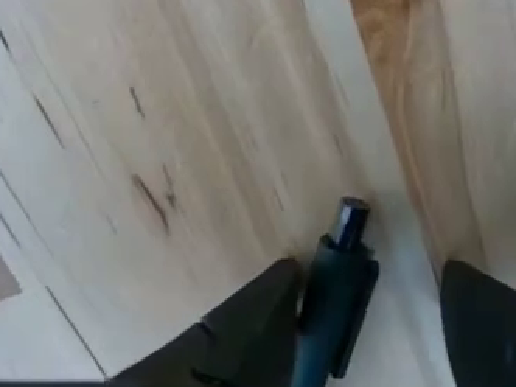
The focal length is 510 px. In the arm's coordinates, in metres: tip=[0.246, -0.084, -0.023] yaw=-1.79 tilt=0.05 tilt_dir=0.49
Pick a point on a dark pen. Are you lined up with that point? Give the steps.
Dark pen: at (333, 300)
Going straight down, the gripper lands at: (377, 285)
Error right in the image ≈ -0.010 m
Error up in the image ≈ 0.003 m
Image right, in the arm's axes = (cos(yaw), sin(yaw)) = (cos(-1.79), sin(-1.79)) = (-0.217, -0.976)
Image up, in the arm's axes = (-sin(yaw), cos(yaw)) = (0.976, -0.217)
Move = error right × image right + error up × image up = -0.010 × (-0.217, -0.976) + 0.003 × (0.976, -0.217) = (0.005, 0.009) m
Target = tip + move = (0.246, -0.084) + (0.005, 0.009) = (0.251, -0.075) m
Distance to move = √(0.005² + 0.009²) = 0.010 m
Lined up (within 0.02 m)? 0.010 < 0.02, so yes
